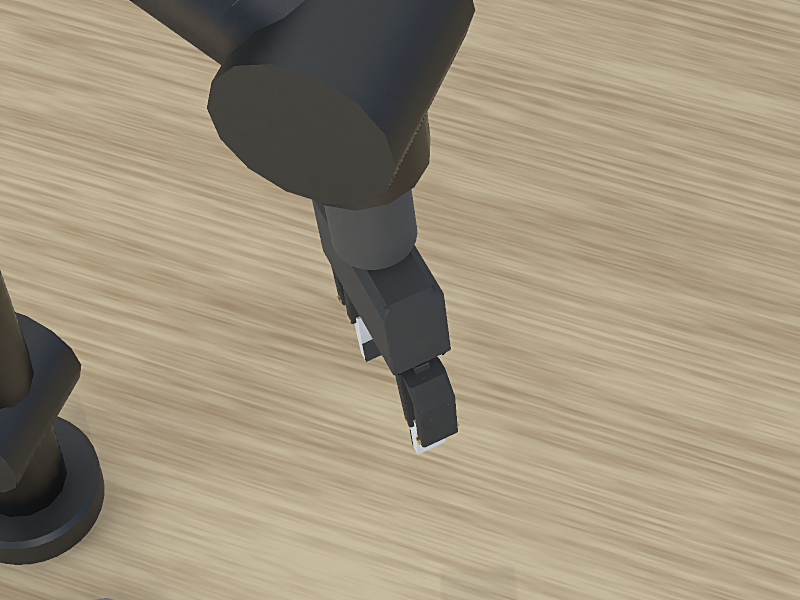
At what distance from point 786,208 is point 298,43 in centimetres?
90.2

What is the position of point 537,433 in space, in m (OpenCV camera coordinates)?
(0.109, 0.106, 1.501)

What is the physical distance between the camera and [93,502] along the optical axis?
4.717 ft

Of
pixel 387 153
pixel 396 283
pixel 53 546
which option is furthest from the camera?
pixel 53 546

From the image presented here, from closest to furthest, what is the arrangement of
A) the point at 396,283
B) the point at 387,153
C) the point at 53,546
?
the point at 387,153 → the point at 396,283 → the point at 53,546

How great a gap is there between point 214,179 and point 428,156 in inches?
30.02

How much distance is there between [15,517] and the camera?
4.671ft

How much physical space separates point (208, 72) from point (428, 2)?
899 millimetres

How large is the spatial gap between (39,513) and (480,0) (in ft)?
2.138

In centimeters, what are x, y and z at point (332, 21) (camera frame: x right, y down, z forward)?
(-2.9, -11.9, 81.0)

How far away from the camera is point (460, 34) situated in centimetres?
86.1

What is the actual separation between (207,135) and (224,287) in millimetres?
164

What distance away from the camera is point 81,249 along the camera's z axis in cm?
160.3

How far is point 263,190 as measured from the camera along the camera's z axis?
1637 mm

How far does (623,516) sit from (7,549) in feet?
1.540

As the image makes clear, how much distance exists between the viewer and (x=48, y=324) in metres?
1.562

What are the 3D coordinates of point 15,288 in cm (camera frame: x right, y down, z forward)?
(-32.2, -1.0, 158.2)

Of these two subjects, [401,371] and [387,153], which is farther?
[401,371]

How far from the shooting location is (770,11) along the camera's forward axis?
5.735ft

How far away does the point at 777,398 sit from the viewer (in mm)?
1517

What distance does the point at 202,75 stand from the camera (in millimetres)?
1710

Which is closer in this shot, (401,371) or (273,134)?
(273,134)

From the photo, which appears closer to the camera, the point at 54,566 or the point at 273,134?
the point at 273,134
